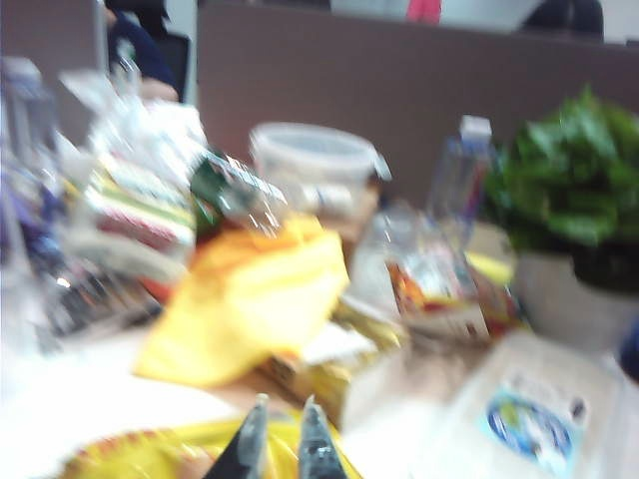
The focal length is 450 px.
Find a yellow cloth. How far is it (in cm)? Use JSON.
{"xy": [256, 294], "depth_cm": 44.5}
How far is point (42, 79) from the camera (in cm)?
85.0
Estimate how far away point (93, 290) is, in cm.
47.6
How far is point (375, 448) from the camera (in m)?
0.368
